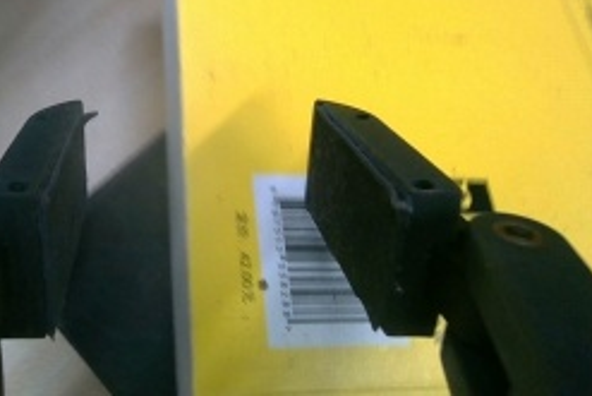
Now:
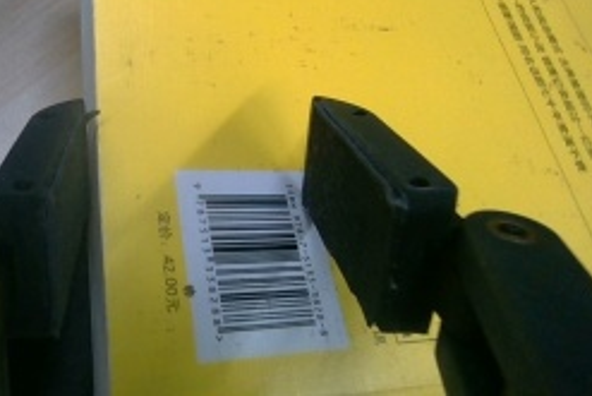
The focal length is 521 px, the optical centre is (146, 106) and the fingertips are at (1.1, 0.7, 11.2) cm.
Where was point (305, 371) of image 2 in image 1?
[365, 362]
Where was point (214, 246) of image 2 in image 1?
[287, 244]
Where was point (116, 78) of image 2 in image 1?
[199, 90]
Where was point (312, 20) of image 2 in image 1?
[385, 31]
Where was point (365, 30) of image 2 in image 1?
[439, 39]
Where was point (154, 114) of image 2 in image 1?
[232, 127]
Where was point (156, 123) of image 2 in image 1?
[234, 135]
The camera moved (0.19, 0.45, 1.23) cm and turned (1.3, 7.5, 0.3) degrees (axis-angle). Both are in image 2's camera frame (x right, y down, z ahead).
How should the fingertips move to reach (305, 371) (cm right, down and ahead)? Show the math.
Match in image 1: (365, 362)
Lens distortion: small, but there's too little parallax to triangulate reliably
Estimated depth ≈ 8.0 cm
Right of the camera = (x − centre x) × depth / focal length = (305 − 146) × 8.0 / 521 = 2.4 cm
Down from the camera = (y − centre y) × depth / focal length = (371 − 106) × 8.0 / 521 = 4.1 cm
Offset = (right, down, depth) − fingertips = (2.4, 4.1, 8.0) − (1.1, 0.7, 11.2) = (1.3, 3.4, -3.2) cm
If I closed now, would that point be between the fingertips? no
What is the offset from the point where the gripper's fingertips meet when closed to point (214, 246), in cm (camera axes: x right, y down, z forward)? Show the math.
Match in image 1: (287, 244)
Lens distortion: small
Without the rotation = (287, 244) rotated by (-1.3, -7.5, -0.3) degrees = (217, 252)
Parallax in y = 252 − 246 = 6 px, too small to triangulate
Estimated depth ≈ 8.6 cm
Right of the camera = (x − centre x) × depth / focal length = (214 − 146) × 8.6 / 521 = 1.1 cm
Down from the camera = (y − centre y) × depth / focal length = (246 − 106) × 8.6 / 521 = 2.3 cm
Offset = (right, down, depth) − fingertips = (1.1, 2.3, 8.6) − (1.1, 0.7, 11.2) = (0.0, 1.6, -2.6) cm
If I closed now, would that point be between the fingertips? maybe
